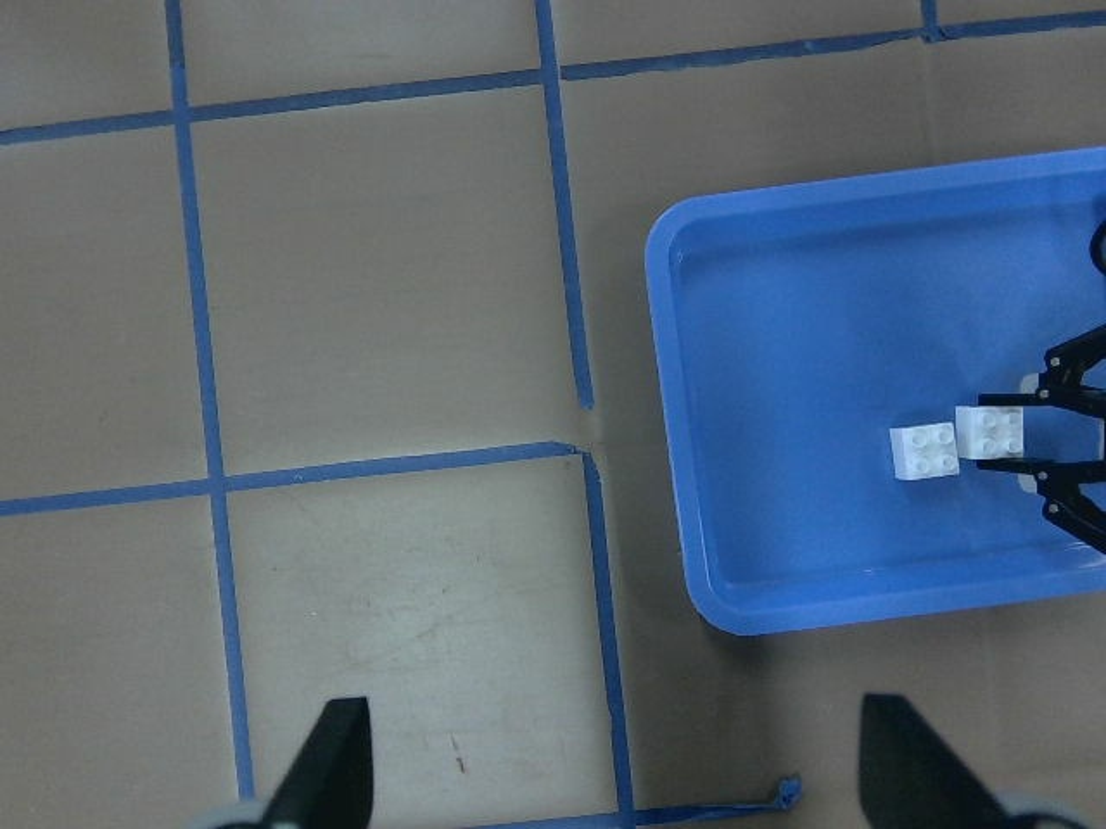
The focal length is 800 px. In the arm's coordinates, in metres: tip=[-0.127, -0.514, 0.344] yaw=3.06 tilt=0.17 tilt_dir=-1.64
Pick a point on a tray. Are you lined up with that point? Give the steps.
Tray: at (832, 311)
Where the gripper would land: (583, 537)
Offset right in the picture ≈ 0.162 m
Offset up in the picture ≈ 0.142 m
Picture right, in the arm's axes = (cos(yaw), sin(yaw)) = (cos(3.06), sin(3.06)) = (-0.997, 0.082)
Picture up, in the arm's axes = (-sin(yaw), cos(yaw)) = (-0.082, -0.997)
Move = offset right · picture right + offset up · picture up = 0.162 · (-0.997, 0.082) + 0.142 · (-0.082, -0.997) = (-0.173, -0.128) m
Target = tip + move = (-0.127, -0.514) + (-0.173, -0.128) = (-0.300, -0.642) m
Length of the move = √((-0.173)² + (-0.128)²) = 0.215 m
Lined up (within 0.02 m)? 0.215 ≥ 0.02, so no
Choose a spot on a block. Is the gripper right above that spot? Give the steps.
Block: at (923, 449)
Where the gripper would land: (583, 537)
Offset right in the picture ≈ 0.209 m
Offset up in the picture ≈ 0.052 m
Picture right, in the arm's axes = (cos(yaw), sin(yaw)) = (cos(3.06), sin(3.06)) = (-0.997, 0.082)
Picture up, in the arm's axes = (-sin(yaw), cos(yaw)) = (-0.082, -0.997)
Move = offset right · picture right + offset up · picture up = 0.209 · (-0.997, 0.082) + 0.052 · (-0.082, -0.997) = (-0.213, -0.035) m
Target = tip + move = (-0.127, -0.514) + (-0.213, -0.035) = (-0.340, -0.549) m
Length of the move = √((-0.213)² + (-0.035)²) = 0.216 m
Lined up (within 0.02 m)? 0.216 ≥ 0.02, so no
